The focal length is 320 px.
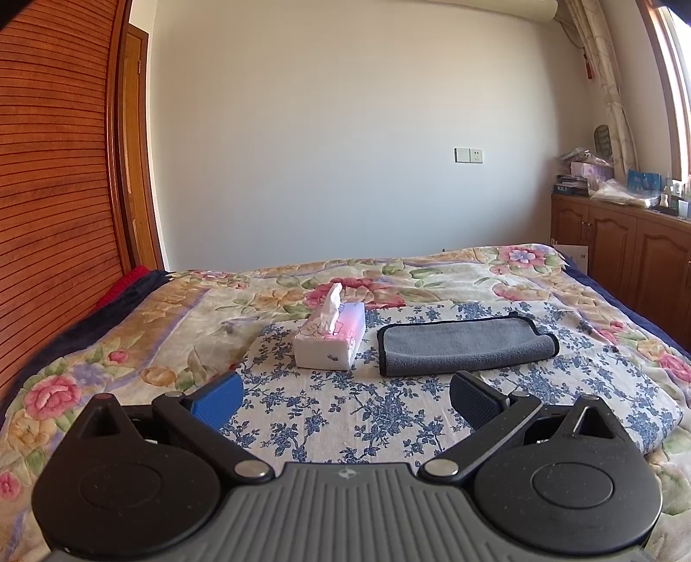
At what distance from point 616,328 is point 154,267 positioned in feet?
6.928

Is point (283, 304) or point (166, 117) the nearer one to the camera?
point (283, 304)

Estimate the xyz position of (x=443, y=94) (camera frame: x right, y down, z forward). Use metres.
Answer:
(0.523, -1.133, 1.464)

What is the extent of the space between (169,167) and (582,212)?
2361 mm

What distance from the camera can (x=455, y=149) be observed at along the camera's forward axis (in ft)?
5.165

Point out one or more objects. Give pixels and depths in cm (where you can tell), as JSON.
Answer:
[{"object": "grey towel", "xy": [464, 344], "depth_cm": 50.2}, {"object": "wooden headboard", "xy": [52, 216]}, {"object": "floral quilt", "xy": [497, 277], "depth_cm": 87.4}, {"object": "blue-flowered cloth", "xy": [367, 415], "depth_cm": 37.3}]

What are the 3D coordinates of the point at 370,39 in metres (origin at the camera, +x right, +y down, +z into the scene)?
(0.122, -1.436, 1.351)

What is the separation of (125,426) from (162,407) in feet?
0.050

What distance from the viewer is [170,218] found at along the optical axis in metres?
1.715

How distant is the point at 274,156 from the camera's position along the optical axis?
5.242 ft

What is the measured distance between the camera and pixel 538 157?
1.549m

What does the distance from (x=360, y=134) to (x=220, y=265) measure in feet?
3.626

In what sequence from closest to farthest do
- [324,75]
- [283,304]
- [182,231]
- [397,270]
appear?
[283,304]
[397,270]
[324,75]
[182,231]

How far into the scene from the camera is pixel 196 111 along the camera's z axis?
58.17 inches

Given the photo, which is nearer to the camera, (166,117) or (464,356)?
(464,356)

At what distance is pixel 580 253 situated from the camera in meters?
1.376

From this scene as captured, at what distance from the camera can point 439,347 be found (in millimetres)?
499

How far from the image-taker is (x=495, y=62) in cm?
136.2
